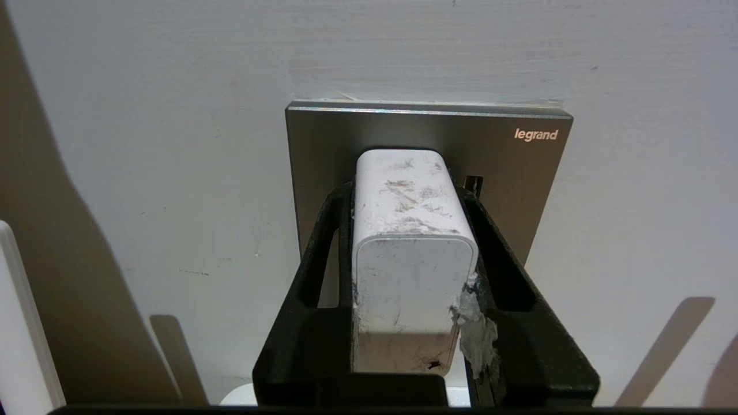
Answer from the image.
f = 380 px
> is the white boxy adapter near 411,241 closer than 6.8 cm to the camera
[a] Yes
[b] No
[b] No
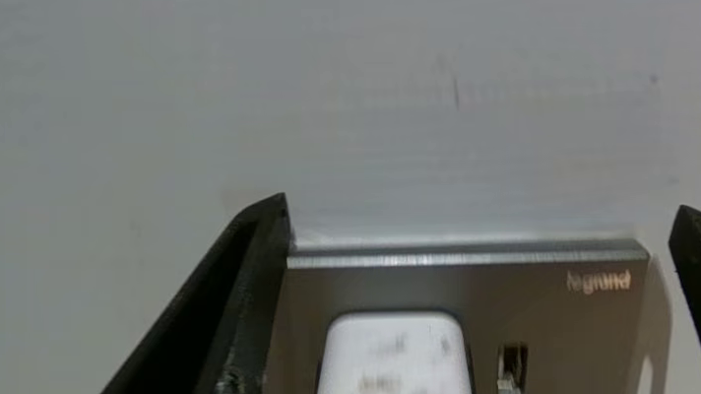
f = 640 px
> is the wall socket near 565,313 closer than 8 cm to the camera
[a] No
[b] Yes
[a] No
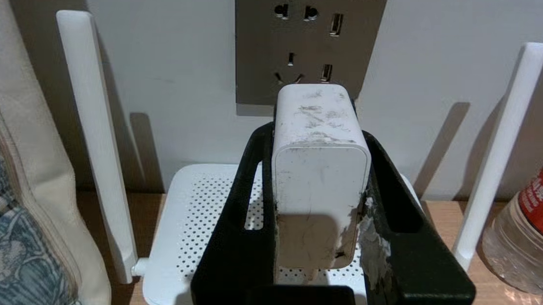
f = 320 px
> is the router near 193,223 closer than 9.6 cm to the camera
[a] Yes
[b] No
[b] No
